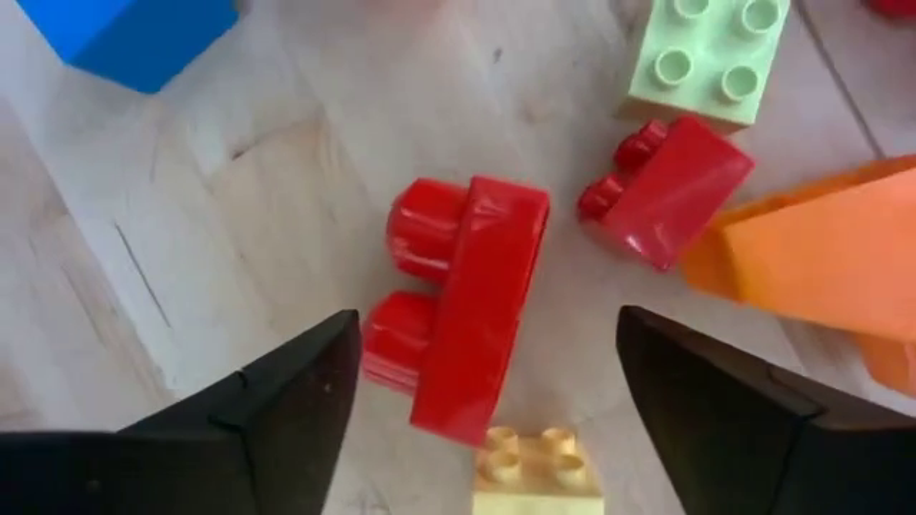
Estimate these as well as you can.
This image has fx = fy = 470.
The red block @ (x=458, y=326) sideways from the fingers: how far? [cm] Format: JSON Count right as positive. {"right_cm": -1}
